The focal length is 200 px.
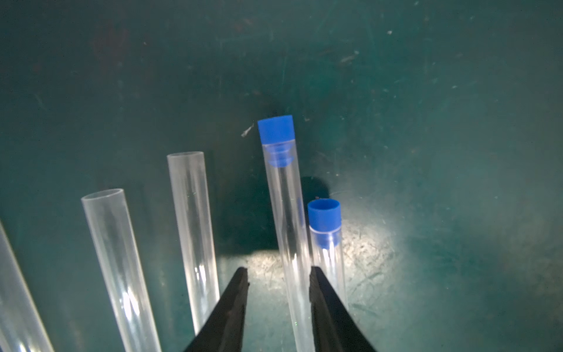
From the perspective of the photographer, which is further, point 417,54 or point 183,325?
point 183,325

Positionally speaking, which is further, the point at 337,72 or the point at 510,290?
the point at 510,290

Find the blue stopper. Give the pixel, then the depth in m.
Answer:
[275, 129], 0.082 m

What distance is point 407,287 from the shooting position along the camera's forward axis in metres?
0.109

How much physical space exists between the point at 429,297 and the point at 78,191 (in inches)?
7.60

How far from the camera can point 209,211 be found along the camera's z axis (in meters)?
0.099

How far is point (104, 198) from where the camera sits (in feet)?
0.321

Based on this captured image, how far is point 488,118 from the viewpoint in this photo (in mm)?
92

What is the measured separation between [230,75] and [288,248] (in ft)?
0.261

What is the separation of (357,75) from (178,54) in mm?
80

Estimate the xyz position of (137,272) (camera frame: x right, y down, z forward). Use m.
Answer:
(-0.076, 0.050, 0.105)

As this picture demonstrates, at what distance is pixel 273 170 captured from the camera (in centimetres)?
8.8

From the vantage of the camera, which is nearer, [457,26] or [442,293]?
[457,26]

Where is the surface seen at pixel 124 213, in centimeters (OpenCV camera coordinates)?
(-7.8, 2.0, 9.9)

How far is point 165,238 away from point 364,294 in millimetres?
111

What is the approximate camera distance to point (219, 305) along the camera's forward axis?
0.224ft

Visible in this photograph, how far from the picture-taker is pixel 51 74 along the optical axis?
8.7 centimetres

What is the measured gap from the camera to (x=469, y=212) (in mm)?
101
